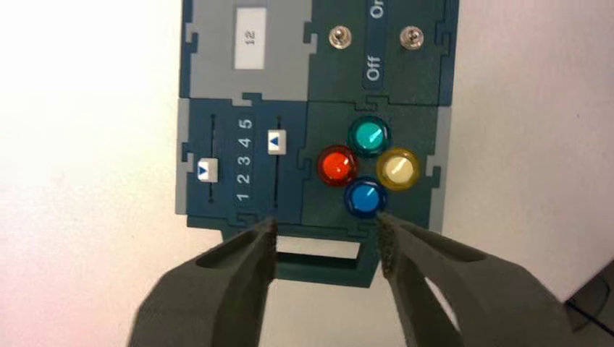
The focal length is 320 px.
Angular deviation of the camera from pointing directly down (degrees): 8 deg
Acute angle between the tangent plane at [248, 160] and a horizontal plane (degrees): 1 deg
